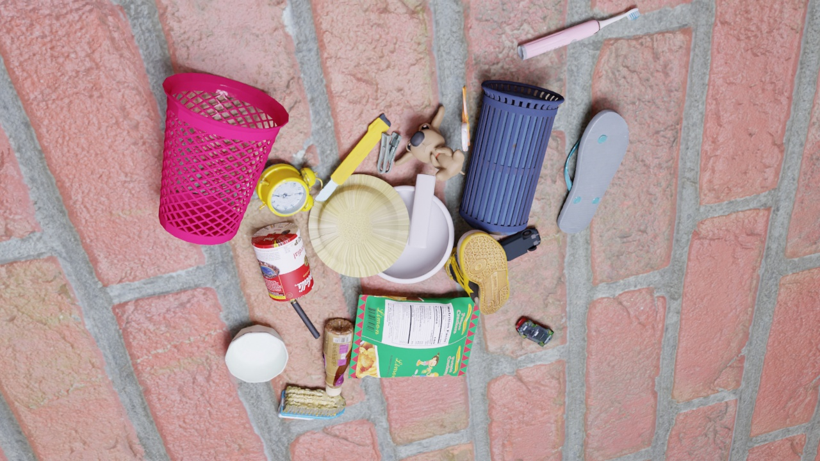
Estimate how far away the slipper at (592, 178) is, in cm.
113.3
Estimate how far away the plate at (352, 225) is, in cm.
103.8
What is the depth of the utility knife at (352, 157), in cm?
102.9
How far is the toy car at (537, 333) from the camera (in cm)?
127.4
